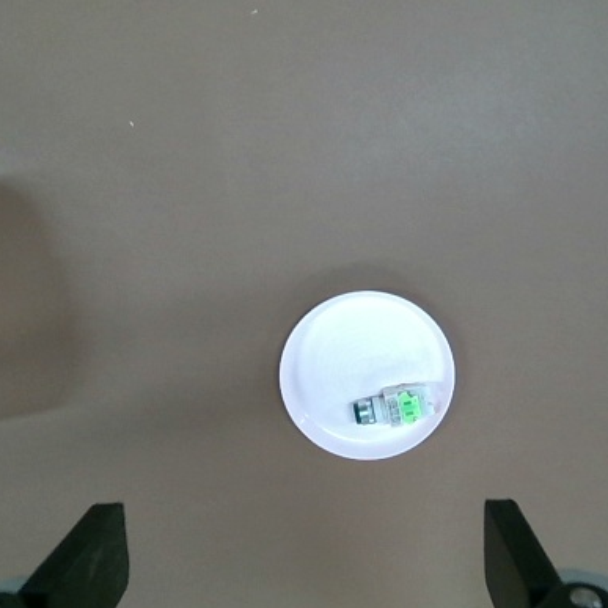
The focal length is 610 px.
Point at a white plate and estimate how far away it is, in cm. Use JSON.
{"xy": [333, 344], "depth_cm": 64.8}
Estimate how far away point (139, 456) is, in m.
0.68
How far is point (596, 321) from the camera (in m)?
0.65
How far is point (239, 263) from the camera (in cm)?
63.9
